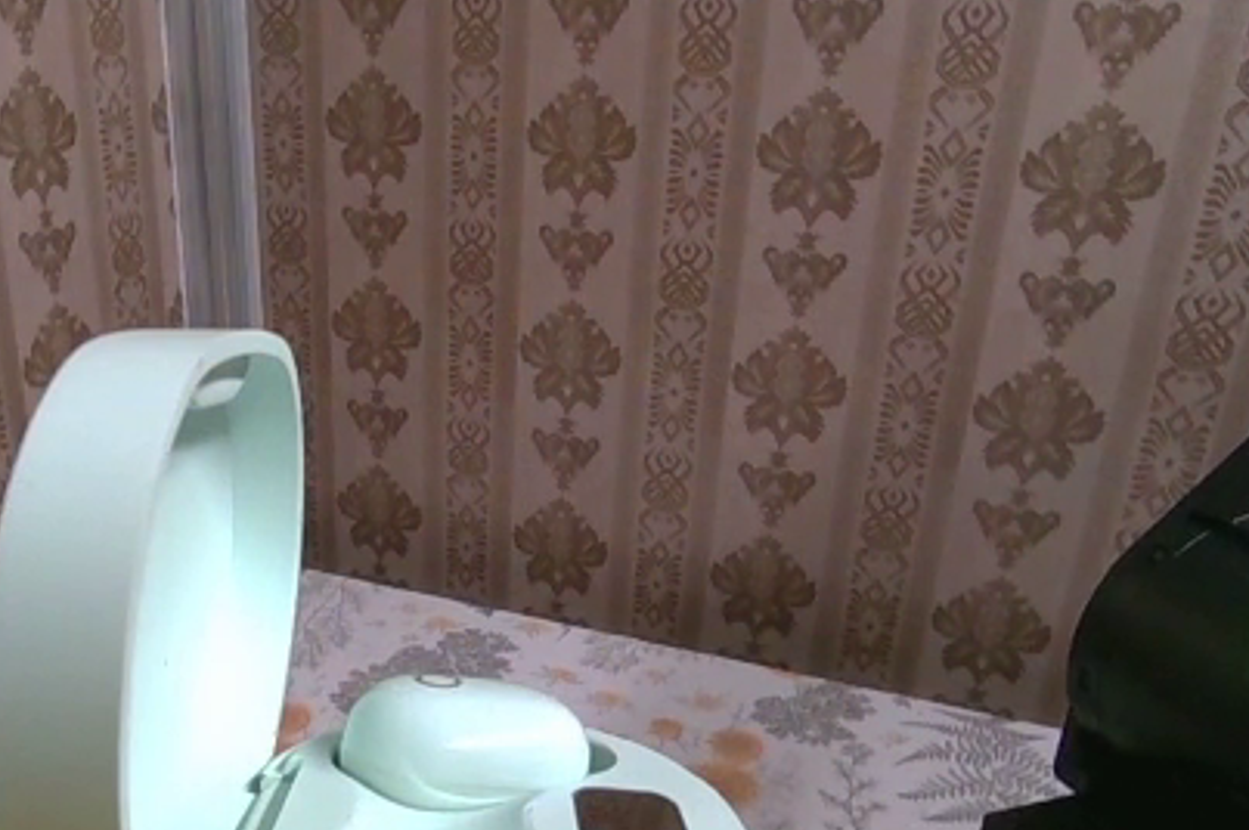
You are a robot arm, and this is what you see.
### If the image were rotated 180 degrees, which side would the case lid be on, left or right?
Right.

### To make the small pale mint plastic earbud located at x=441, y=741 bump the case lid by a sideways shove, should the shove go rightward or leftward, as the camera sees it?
Leftward.

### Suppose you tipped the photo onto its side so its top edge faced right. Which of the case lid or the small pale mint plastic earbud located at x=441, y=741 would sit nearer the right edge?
The case lid.

